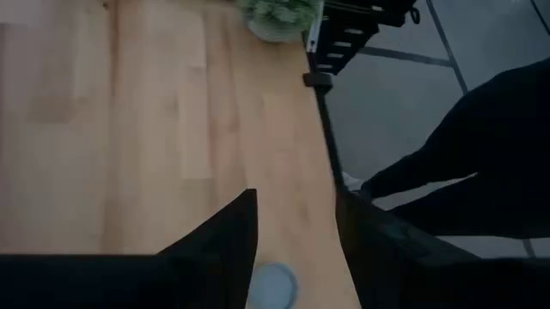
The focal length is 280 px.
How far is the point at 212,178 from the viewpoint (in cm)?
40.7

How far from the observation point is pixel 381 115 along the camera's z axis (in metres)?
1.821

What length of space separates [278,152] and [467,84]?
250.5 centimetres

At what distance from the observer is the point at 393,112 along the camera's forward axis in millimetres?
1871

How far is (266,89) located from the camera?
0.498 meters

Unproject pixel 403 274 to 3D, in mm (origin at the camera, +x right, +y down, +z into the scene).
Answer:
(29, 27, 63)

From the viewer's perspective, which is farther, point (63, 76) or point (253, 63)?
point (253, 63)

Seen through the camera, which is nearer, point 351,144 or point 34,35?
point 34,35

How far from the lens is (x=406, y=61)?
7.043ft

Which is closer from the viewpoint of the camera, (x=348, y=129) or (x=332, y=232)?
(x=332, y=232)

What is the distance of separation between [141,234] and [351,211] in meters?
0.335

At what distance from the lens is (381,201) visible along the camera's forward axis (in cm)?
144.6

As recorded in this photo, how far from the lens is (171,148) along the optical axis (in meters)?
0.402

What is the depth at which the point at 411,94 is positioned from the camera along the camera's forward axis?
2007mm

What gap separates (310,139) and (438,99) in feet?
6.643

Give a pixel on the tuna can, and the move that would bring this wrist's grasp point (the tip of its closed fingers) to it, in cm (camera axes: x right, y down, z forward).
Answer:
(273, 283), offset (-1.4, 14.5, 24.9)

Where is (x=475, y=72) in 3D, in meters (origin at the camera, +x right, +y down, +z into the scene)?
(1.744, -0.743, 2.415)

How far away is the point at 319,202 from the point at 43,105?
41.4 centimetres
